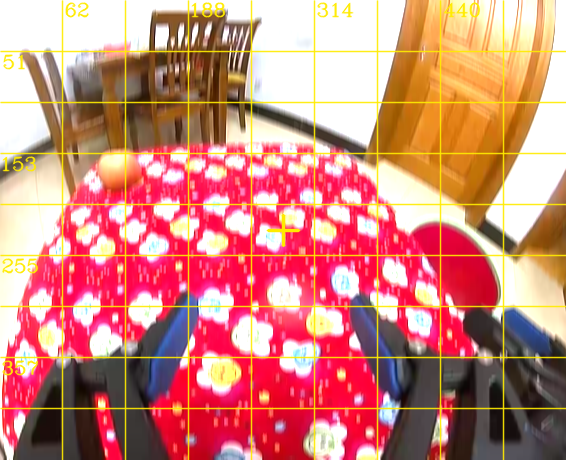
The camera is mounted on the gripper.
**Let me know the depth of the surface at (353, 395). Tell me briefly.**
Close to 184 mm.

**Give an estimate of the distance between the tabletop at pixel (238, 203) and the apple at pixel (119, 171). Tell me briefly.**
approx 199 mm

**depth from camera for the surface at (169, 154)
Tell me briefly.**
Approximately 442 mm.

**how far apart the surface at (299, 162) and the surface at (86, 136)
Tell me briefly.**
Roughly 1150 mm.

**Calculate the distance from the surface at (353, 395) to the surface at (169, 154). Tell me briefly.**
Straight line: 485 mm.

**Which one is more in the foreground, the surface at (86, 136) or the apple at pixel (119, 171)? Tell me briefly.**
Closer: the apple at pixel (119, 171)

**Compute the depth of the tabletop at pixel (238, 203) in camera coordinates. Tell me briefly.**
The tabletop at pixel (238, 203) sits about 354 mm away.

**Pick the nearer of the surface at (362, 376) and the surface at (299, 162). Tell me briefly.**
The surface at (362, 376) sits closer.

